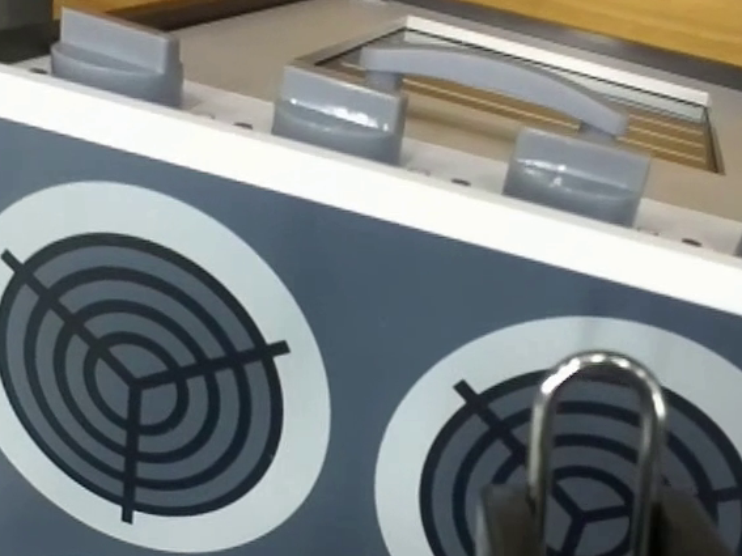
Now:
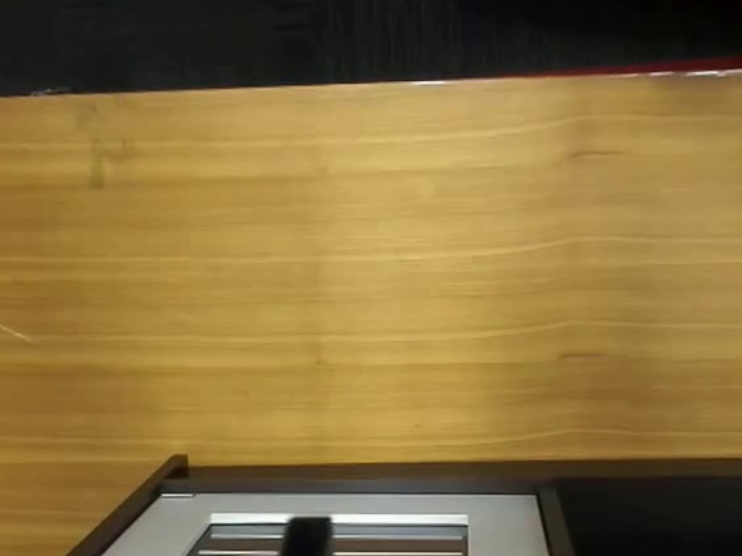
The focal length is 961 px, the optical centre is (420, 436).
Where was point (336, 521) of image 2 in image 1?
[552, 63]
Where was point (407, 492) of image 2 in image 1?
[633, 65]
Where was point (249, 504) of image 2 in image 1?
[451, 22]
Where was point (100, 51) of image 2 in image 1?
out of view
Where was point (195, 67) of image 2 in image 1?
out of view
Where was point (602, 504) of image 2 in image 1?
out of view
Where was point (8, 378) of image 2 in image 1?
out of view
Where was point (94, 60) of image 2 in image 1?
out of view
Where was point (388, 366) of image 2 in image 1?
out of view
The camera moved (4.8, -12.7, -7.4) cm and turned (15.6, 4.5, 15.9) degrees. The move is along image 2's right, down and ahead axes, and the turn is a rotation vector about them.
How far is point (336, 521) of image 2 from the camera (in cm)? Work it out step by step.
Same point in image 1: (552, 63)
Lens distortion: small
With the camera's turn undone = (552, 63) rotated by (-15.6, -4.5, -15.9) degrees = (405, 330)
Disparity in y = 330 - 521 = -191 px
Pixels from centre = 330 - 436 = -106 px
Depth = (focal length * move down - pixels from centre * move ahead) / disparity = (961 * (-12.7) - (-106) * (-7.4)) / (-191) = (-12204.7 - 784.4) / (-191) = -12989.1 / (-191) = 68.0 cm
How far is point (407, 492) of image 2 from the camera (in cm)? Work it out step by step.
Same point in image 1: (633, 65)
Lens distortion: small
With the camera's turn undone = (633, 65) rotated by (-15.6, -4.5, -15.9) degrees = (478, 313)
Disparity in y = 313 - 492 = -179 px
Pixels from centre = 313 - 436 = -123 px
Depth = (focal length * move down - pixels from centre * move ahead) / disparity = (961 * (-12.7) - (-123) * (-7.4)) / (-179) = (-12204.7 - 910.2) / (-179) = -13114.9 / (-179) = 73.3 cm
